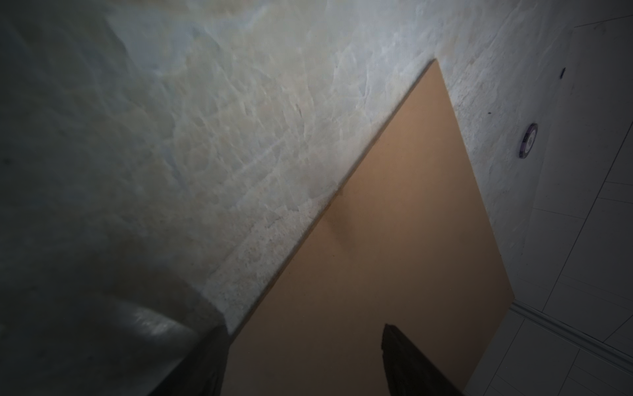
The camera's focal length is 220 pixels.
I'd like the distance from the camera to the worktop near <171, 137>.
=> 6.3 centimeters
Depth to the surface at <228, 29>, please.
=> 6.3 centimeters
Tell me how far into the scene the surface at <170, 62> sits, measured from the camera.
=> 5.8 centimeters
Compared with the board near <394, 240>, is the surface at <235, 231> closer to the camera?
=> Yes
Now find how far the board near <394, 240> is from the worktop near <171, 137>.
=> 13.2 centimeters
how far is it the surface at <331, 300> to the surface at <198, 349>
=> 7.0 centimeters
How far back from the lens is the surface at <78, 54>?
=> 4.9 centimeters
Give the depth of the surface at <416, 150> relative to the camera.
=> 13.5 centimeters
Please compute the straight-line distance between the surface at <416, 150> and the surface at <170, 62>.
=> 12.8 centimeters
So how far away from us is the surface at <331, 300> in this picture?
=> 12.4 centimeters
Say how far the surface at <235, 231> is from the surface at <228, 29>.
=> 6.0 centimeters
